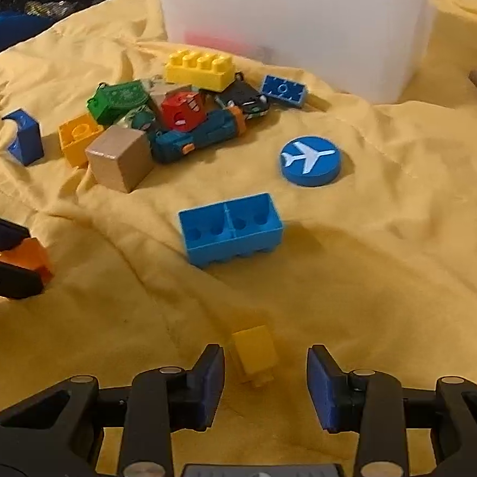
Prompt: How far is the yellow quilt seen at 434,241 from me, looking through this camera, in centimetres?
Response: 21.3 centimetres

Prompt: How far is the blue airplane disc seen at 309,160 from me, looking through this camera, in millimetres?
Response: 241 millimetres

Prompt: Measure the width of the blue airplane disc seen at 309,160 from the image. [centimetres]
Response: 3.8 centimetres

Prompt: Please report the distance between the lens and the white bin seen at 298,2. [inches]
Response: 10.2 inches

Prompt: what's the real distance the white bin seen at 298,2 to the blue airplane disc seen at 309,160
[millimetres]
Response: 134 millimetres

